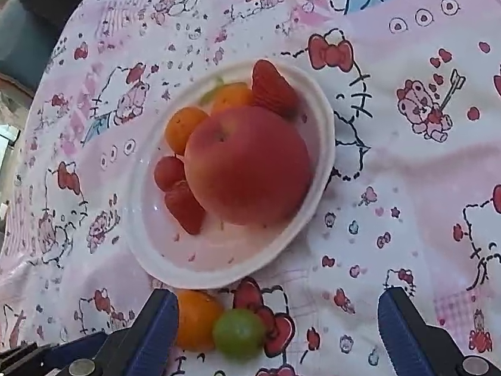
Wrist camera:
[request] Can you confirm whether the apple at x=248, y=168 is wider than 6 cm? Write 1 for yes and 0 for no.
[reply] 1
[request] To be placed on the apple at x=248, y=168, does the strawberry at x=274, y=93 have to go down or up in the frame?
[reply] Down
[request] Moving the apple at x=248, y=168 toward the plate at x=221, y=254: up or down, as seen in the picture?
[reply] Down
